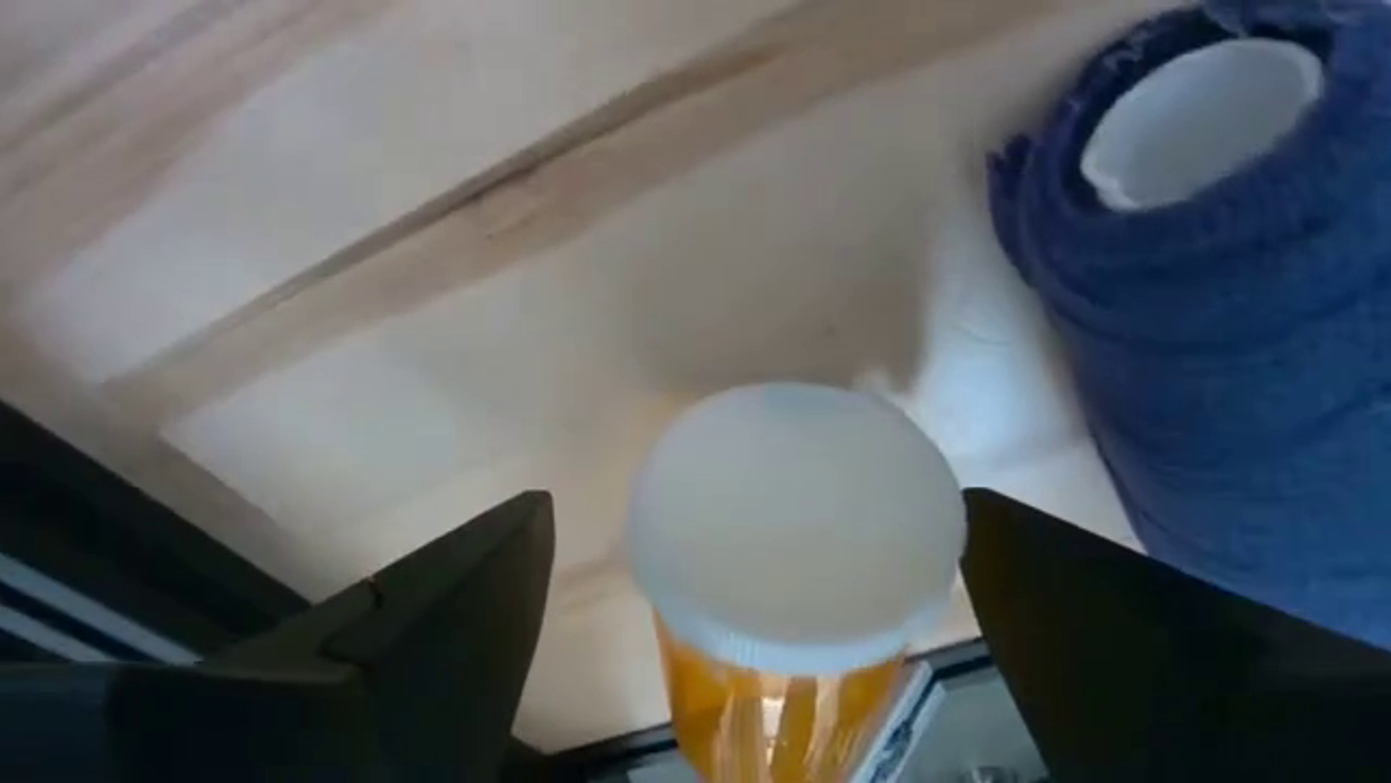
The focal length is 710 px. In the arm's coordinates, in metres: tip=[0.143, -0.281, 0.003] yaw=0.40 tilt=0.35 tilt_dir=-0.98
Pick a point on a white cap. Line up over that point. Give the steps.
White cap: at (796, 570)
Going straight down, the gripper lands at: (765, 521)
Error right in the picture ≈ 0.002 m
Error up in the picture ≈ 0.009 m (as if seen from straight overhead; perspective puts the point's pixel below the landing spot)
Picture right, in the arm's axes = (cos(yaw), sin(yaw)) = (cos(0.40), sin(0.40)) = (0.921, 0.389)
Picture up, in the arm's axes = (-sin(yaw), cos(yaw)) = (-0.389, 0.921)
Move = error right · picture right + error up · picture up = 0.002 · (0.921, 0.389) + 0.009 · (-0.389, 0.921) = (-0.002, 0.009) m
New position = tip + move = (0.143, -0.281) + (-0.002, 0.009) = (0.141, -0.272) m
Length of the move = √((-0.002)² + 0.009²) = 0.009 m
Already lined up (within 0.02 m)? 0.009 < 0.02, so yes
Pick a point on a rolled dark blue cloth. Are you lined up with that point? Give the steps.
Rolled dark blue cloth: at (1218, 305)
Going straight down, the gripper lands at: (765, 521)
Error right in the picture ≈ 0.049 m
Error up in the picture ≈ 0.042 m
Picture right, in the arm's axes = (cos(yaw), sin(yaw)) = (cos(0.40), sin(0.40)) = (0.921, 0.389)
Picture up, in the arm's axes = (-sin(yaw), cos(yaw)) = (-0.389, 0.921)
Move = error right · picture right + error up · picture up = 0.049 · (0.921, 0.389) + 0.042 · (-0.389, 0.921) = (0.029, 0.058) m
New position = tip + move = (0.143, -0.281) + (0.029, 0.058) = (0.172, -0.223) m
Length of the move = √(0.029² + 0.058²) = 0.065 m
Lined up (within 0.02 m)? 0.065 ≥ 0.02, so no
